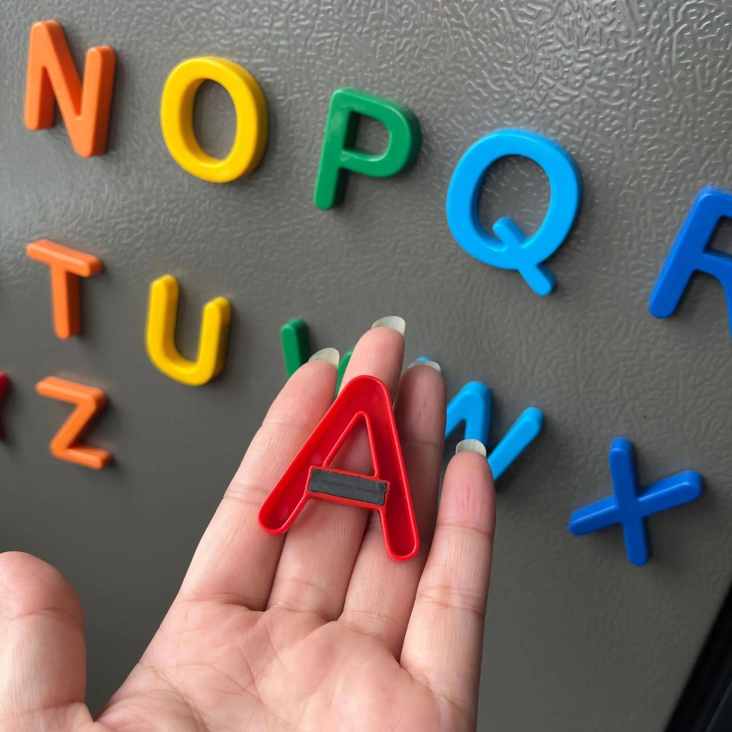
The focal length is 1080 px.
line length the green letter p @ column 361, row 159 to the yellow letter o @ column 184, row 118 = 5.0 cm
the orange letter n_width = 2.7 cm
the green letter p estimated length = 3.2 cm
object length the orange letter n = 3.8 cm
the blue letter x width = 3.1 cm
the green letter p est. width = 2.2 cm
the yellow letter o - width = 3.2 cm
